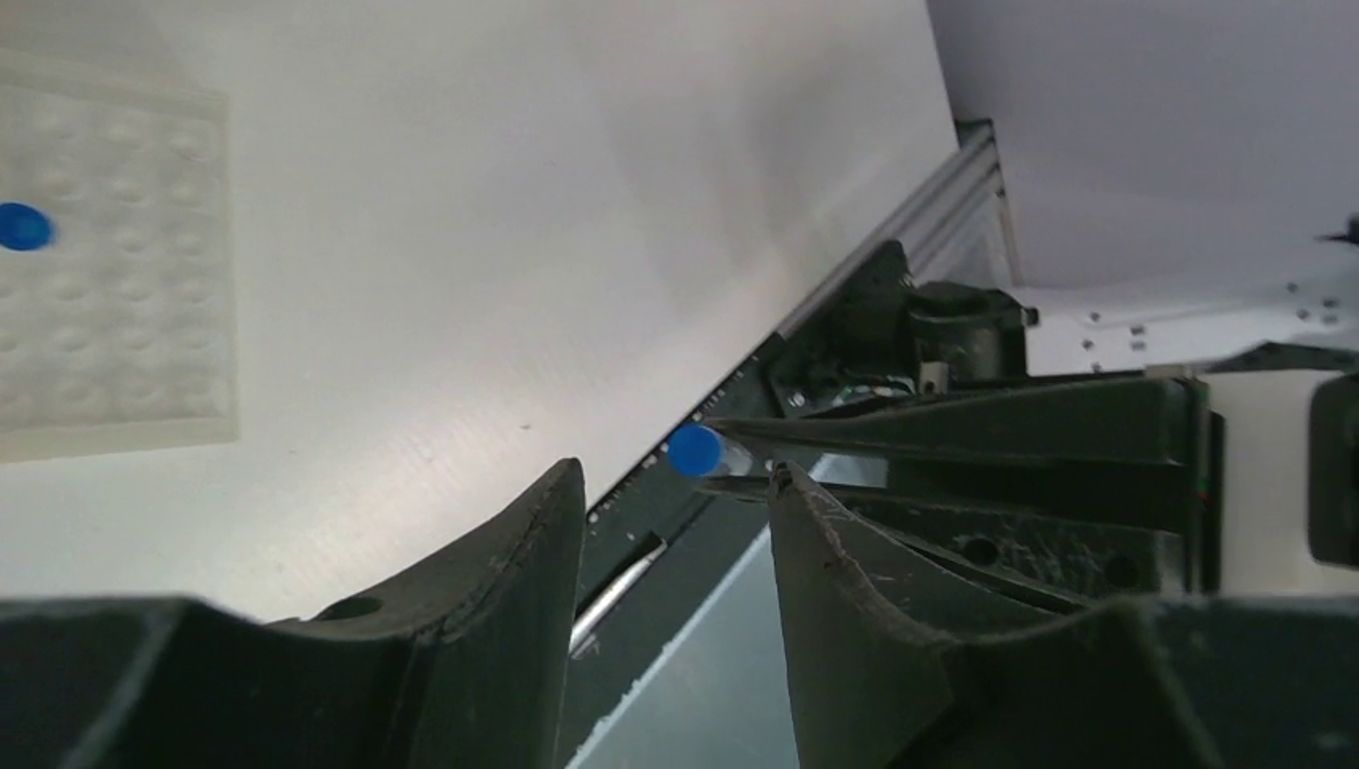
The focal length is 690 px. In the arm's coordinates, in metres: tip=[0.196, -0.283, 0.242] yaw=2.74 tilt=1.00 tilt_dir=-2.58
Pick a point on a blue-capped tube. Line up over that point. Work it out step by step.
Blue-capped tube: at (705, 455)
Going straight down, the gripper lands at: (349, 383)
Error right in the image ~ 0.024 m
Error up in the image ~ -0.004 m
Image right, in the arm's axes = (cos(yaw), sin(yaw)) = (cos(2.74), sin(2.74)) = (-0.920, 0.391)
Image up, in the arm's axes = (-sin(yaw), cos(yaw)) = (-0.391, -0.920)
Move = error right * image right + error up * image up = 0.024 * (-0.920, 0.391) + (-0.004) * (-0.391, -0.920) = (-0.021, 0.013) m
Target = tip + move = (0.196, -0.283) + (-0.021, 0.013) = (0.175, -0.270) m
Distance to move = sqrt((-0.021)**2 + 0.013**2) = 0.025 m
Lined up before moving (within 0.02 m)? 0.025 >= 0.02, so no
